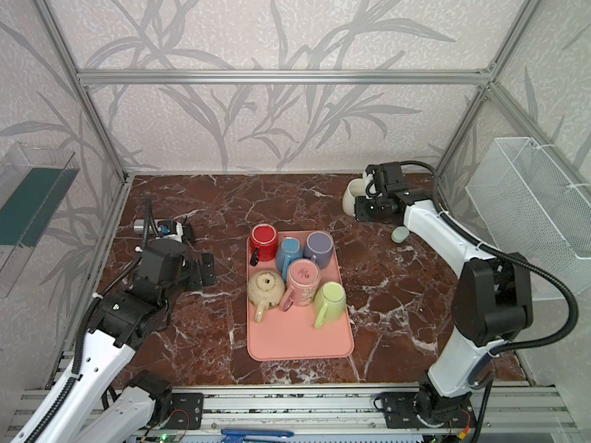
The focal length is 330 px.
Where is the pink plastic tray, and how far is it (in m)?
(331, 273), 0.982 m
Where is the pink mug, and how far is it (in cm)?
(303, 272), 85.6 cm
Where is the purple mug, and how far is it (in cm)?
(319, 243), 94.6 cm
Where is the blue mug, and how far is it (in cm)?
(290, 248), 91.0 cm
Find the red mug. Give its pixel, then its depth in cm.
(263, 236), 96.1 cm
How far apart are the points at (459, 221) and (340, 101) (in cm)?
59.5
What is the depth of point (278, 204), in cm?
115.0
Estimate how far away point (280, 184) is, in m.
1.213
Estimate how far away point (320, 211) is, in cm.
113.2
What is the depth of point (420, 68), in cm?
97.7
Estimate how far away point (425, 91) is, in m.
1.037
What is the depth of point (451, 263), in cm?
55.5
